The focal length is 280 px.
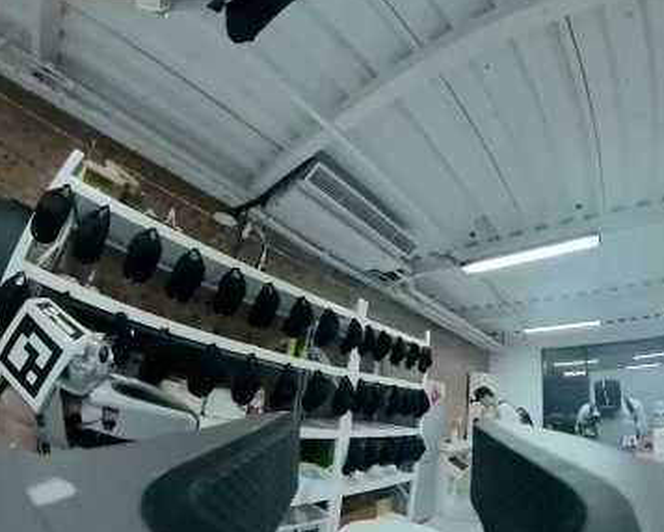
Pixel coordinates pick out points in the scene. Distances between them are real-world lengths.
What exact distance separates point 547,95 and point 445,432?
155.94 inches

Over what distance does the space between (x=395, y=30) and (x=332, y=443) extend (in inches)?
106.05

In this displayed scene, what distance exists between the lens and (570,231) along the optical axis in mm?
1874

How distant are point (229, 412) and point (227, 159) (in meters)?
1.91

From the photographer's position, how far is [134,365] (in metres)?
1.15

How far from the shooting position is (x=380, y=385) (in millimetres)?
2019

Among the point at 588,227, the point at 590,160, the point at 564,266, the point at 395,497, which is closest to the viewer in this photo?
the point at 590,160

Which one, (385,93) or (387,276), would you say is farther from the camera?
(387,276)

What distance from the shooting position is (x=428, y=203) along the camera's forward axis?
227.4 cm

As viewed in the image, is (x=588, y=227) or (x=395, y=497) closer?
(x=588, y=227)

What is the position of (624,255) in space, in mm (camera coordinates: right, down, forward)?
(3030, -161, 1968)

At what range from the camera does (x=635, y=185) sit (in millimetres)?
1302

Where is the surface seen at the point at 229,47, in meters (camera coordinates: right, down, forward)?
(-0.634, -1.250, 1.398)

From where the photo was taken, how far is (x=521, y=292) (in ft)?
10.84

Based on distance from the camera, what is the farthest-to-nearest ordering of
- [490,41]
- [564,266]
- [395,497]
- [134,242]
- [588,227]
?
[564,266]
[395,497]
[588,227]
[134,242]
[490,41]

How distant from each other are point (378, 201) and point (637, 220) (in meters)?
2.21

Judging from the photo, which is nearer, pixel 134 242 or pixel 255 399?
pixel 134 242

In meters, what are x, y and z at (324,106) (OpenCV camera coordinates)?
(-0.074, -1.016, 1.686)

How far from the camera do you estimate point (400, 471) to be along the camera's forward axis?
208.2cm

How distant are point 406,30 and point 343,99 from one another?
1.870 ft

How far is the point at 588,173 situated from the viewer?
1.45 meters

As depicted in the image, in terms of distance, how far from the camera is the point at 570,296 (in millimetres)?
3029

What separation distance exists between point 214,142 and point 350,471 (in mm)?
2624
